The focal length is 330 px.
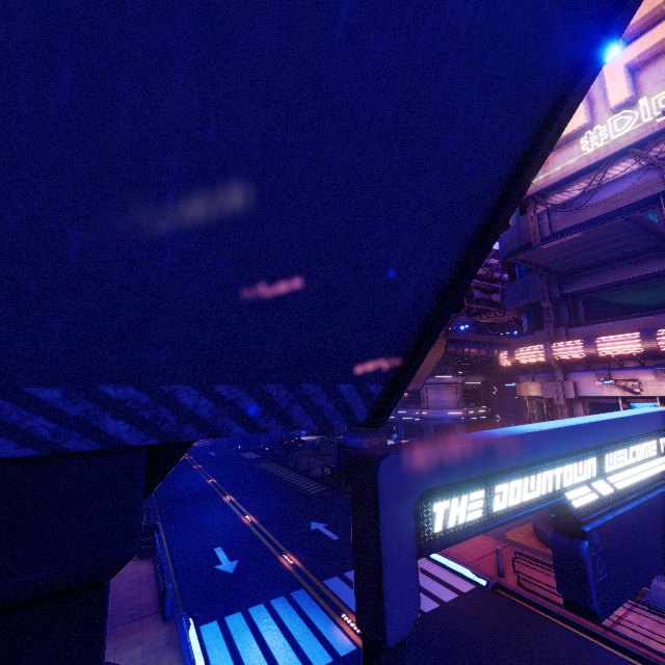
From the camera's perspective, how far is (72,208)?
1.80 meters

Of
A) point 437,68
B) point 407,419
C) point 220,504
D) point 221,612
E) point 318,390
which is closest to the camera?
point 437,68

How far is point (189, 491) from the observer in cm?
2725

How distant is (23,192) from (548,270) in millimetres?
17088

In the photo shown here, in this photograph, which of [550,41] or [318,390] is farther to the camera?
[318,390]

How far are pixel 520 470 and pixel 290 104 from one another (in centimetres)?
309

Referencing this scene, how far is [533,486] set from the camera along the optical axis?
277 cm

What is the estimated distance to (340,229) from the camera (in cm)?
250

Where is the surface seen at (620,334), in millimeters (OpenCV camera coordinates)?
(11741, 63, 13539)

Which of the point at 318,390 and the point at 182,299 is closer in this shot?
the point at 182,299

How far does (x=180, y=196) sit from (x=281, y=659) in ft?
43.3

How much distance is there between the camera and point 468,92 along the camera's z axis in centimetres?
227

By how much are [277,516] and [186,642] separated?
11.0 meters

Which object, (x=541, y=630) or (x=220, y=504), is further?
(x=220, y=504)

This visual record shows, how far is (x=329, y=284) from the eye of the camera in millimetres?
2764

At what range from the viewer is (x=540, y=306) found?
16578 mm

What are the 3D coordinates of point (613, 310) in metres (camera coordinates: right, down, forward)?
(12.14, -0.97, 14.37)

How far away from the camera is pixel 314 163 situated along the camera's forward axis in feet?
7.06

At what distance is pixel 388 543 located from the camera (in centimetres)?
191

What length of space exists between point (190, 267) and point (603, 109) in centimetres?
1871

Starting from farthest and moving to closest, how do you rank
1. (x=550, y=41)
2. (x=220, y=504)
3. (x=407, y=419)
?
(x=407, y=419), (x=220, y=504), (x=550, y=41)

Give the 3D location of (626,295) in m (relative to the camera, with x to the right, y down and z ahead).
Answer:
(12.39, -1.56, 14.03)

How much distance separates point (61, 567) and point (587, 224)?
19.7 metres
